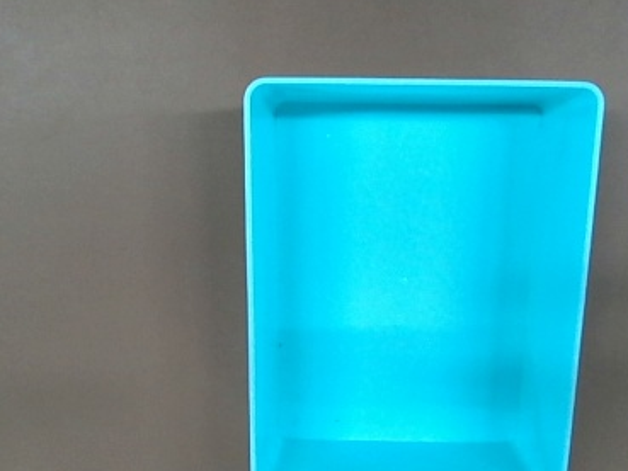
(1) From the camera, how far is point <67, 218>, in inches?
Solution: 21.8
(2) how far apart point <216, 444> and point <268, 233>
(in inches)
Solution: 8.1
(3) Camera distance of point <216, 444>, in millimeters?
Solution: 578
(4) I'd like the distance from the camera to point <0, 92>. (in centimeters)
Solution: 54.1
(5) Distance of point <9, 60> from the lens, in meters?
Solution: 0.537
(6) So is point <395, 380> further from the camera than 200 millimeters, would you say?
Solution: yes
